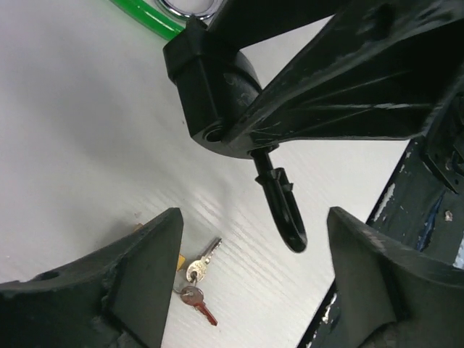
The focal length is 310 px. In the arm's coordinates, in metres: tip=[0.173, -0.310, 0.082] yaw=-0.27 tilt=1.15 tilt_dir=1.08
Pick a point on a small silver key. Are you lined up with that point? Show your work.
Small silver key: at (197, 267)
Where the gripper would land if lowered straight down: (208, 223)
Gap right in the image ≈ -0.007 m
Gap up in the image ≈ -0.029 m
Image right, in the arm's axes = (cos(yaw), sin(yaw)) = (cos(-0.27), sin(-0.27)) = (0.964, -0.267)
Image up, in the arm's axes = (-sin(yaw), cos(yaw)) = (0.267, 0.964)
Move = gap right * image right + gap up * image up = -0.007 * (0.964, -0.267) + (-0.029) * (0.267, 0.964) = (-0.014, -0.026) m
Goal = tip + move = (0.173, -0.310) + (-0.014, -0.026) = (0.159, -0.336) m
Distance to move = sqrt((-0.014)^2 + (-0.026)^2) = 0.030 m
Lined up (within 0.02 m)? 0.030 >= 0.02, so no
